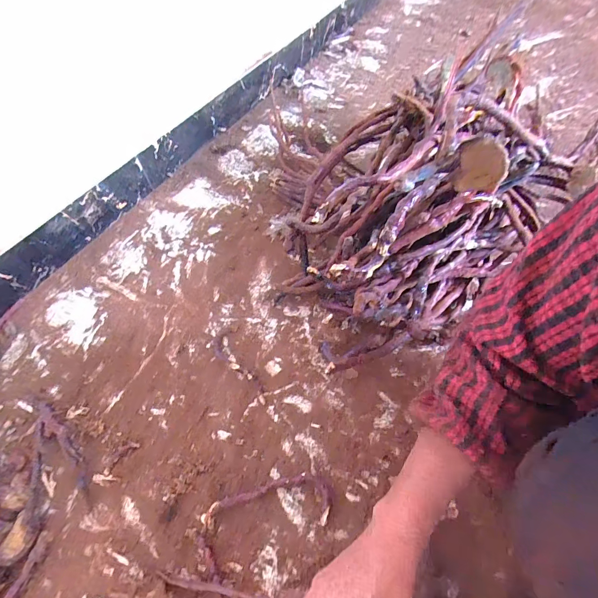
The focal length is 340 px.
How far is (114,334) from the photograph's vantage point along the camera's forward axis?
1.946 feet

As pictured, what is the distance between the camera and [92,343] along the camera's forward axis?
0.587 metres

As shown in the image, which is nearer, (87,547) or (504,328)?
(504,328)

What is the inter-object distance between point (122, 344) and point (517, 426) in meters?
0.570

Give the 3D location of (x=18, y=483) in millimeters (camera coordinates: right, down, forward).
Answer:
(-374, 245, 453)

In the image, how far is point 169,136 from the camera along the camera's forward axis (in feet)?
2.550

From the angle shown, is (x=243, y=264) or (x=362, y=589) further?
(x=243, y=264)

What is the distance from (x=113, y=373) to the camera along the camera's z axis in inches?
21.79

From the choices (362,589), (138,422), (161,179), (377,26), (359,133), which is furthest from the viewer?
(377,26)

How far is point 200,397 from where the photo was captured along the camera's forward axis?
523mm

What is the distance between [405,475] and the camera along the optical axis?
0.995 feet

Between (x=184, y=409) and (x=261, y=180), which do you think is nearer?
(x=184, y=409)

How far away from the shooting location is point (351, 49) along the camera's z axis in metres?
1.226

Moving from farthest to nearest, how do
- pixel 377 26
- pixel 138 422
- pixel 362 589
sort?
1. pixel 377 26
2. pixel 138 422
3. pixel 362 589

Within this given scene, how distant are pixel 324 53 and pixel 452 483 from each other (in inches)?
53.54

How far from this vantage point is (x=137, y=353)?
22.45 inches

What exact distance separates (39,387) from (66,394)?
57 mm

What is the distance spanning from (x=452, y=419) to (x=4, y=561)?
1.786ft

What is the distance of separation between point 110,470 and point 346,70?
4.117 feet

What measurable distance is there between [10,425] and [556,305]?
697mm

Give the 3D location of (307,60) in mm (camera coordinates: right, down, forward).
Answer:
(30, -821, 1171)

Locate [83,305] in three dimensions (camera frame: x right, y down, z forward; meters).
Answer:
(-0.401, 0.013, 0.632)

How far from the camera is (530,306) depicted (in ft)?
0.899
